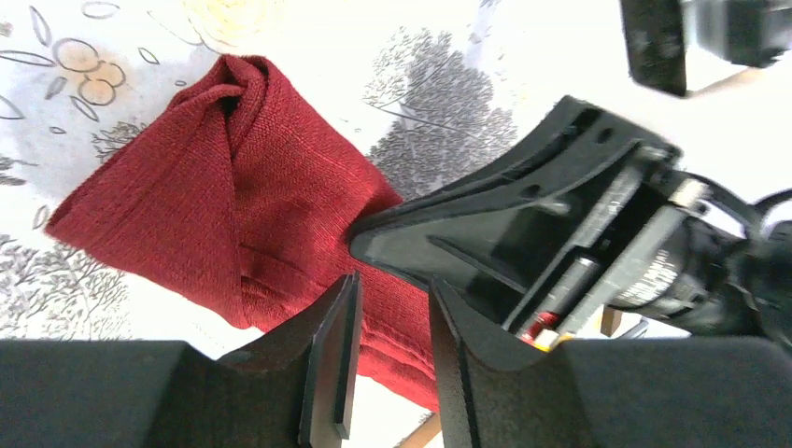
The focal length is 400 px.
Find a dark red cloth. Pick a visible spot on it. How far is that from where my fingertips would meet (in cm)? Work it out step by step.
Where the fingertips would meet: at (392, 279), depth ~ 14.9 cm
Dark red cloth: at (216, 210), depth ~ 11.9 cm
Forward = object depth - fingertip depth = 11.9 - 14.9 = -3.0 cm
Right of the fingertips ~ -5.2 cm
Down from the fingertips ~ -2.4 cm
Straight-line distance = sqrt(forward**2 + right**2 + down**2) = sqrt((-3.0)**2 + (-5.2)**2 + (-2.4)**2) = 6.5 cm
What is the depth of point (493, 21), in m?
0.210
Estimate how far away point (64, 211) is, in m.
0.101
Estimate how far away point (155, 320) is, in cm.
15.1
